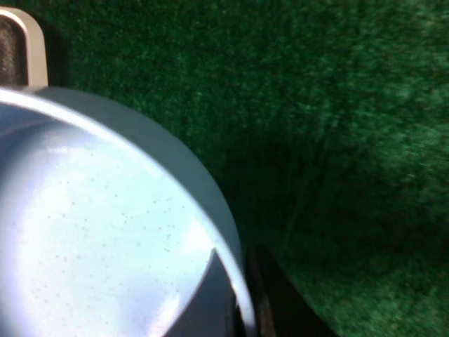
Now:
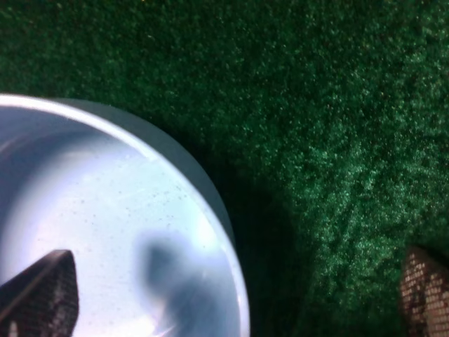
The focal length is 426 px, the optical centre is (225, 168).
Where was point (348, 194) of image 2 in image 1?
[321, 129]
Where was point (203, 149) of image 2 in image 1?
[235, 107]
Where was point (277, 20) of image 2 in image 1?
[275, 29]
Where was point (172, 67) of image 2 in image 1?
[215, 60]
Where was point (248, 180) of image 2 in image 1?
[261, 124]
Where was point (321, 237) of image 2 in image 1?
[306, 156]
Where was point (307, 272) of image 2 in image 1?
[298, 177]
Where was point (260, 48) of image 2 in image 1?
[266, 46]
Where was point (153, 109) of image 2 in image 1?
[205, 85]
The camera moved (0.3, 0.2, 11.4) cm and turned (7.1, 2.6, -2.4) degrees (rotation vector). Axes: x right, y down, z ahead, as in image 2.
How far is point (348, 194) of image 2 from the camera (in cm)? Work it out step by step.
Same point in image 1: (321, 129)
Lens distortion: small
Corrected for the turn = (321, 129) rotated by (-7.1, -2.6, 2.4) degrees = (301, 186)
Shift in x = 301 - 348 = -47 px
Pixels from centre = 301 - 225 = 76 px
Depth = (focal length * move right - pixels from centre * move ahead) / shift = (426 * 0.3 - 76 * 11.4) / (-47) = (127.8 - 866.4) / (-47) = -738.6 / (-47) = 15.7 cm
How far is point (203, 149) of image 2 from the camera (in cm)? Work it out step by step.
Same point in image 1: (235, 107)
Lens distortion: small
Corrected for the turn = (235, 107) rotated by (-7.1, -2.6, 2.4) degrees = (217, 160)
Shift in x = 217 - 203 = 14 px
Pixels from centre = 217 - 225 = -8 px
Depth = (focal length * move right - pixels from centre * move ahead) / shift = (426 * 0.3 - (-8) * 11.4) / 14 = (127.8 - (-91.2)) / 14 = 219 / 14 = 15.6 cm
